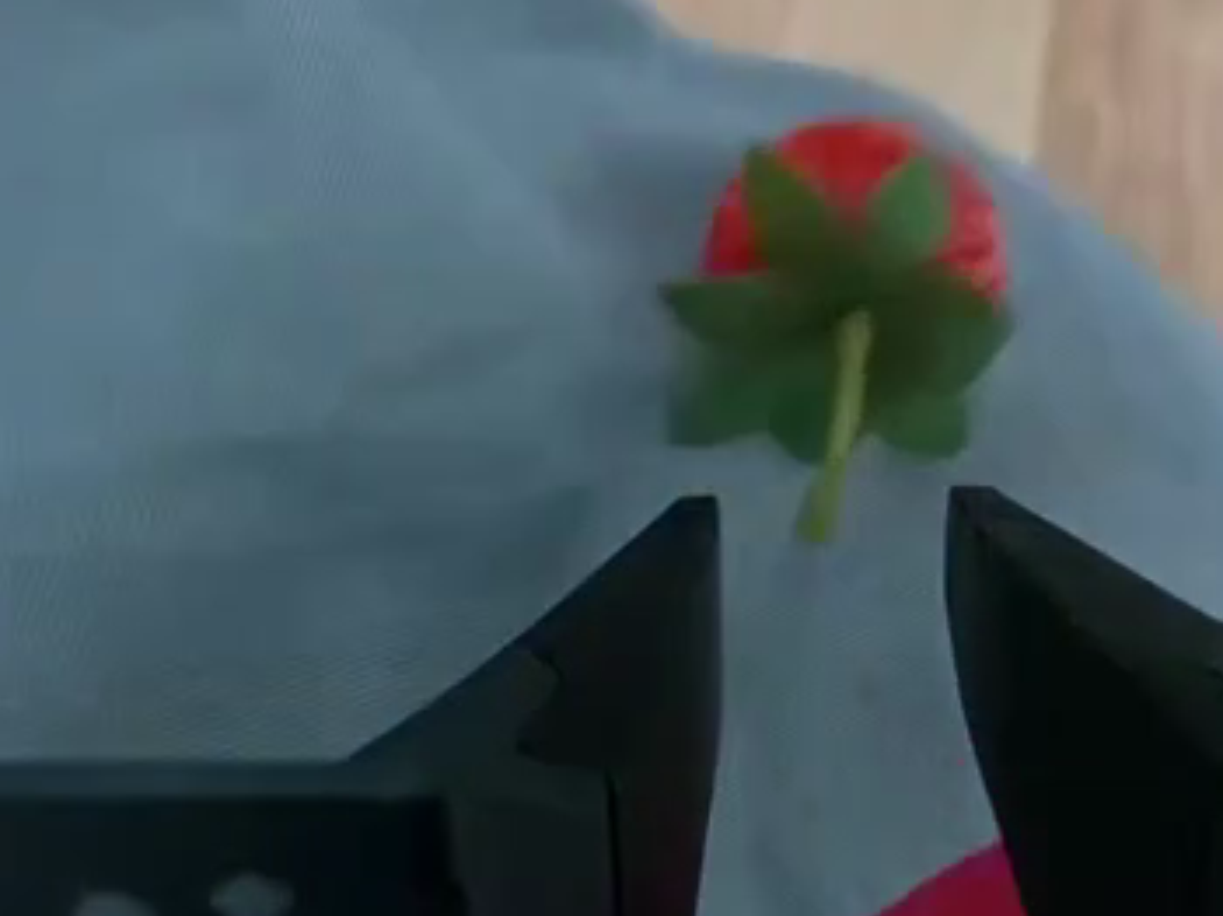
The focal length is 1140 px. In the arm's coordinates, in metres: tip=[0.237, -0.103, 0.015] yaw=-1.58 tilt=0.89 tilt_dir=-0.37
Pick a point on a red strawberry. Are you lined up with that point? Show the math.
Red strawberry: pixel (857, 263)
Spot straight below the gripper: (770, 574)
Error right in the image ~ 0.001 m
Error up in the image ~ 0.028 m
Image right, in the arm's axes = (cos(yaw), sin(yaw)) = (cos(-1.58), sin(-1.58)) = (-0.009, -1.000)
Image up, in the arm's axes = (-sin(yaw), cos(yaw)) = (1.000, -0.009)
Move = error right * image right + error up * image up = 0.001 * (-0.009, -1.000) + 0.028 * (1.000, -0.009) = (0.028, -0.001) m
New position = tip + move = (0.237, -0.103) + (0.028, -0.001) = (0.265, -0.104) m
Length of the move = sqrt(0.028**2 + (-0.001)**2) = 0.028 m
Lined up (within 0.02 m)? 0.028 >= 0.02, so no
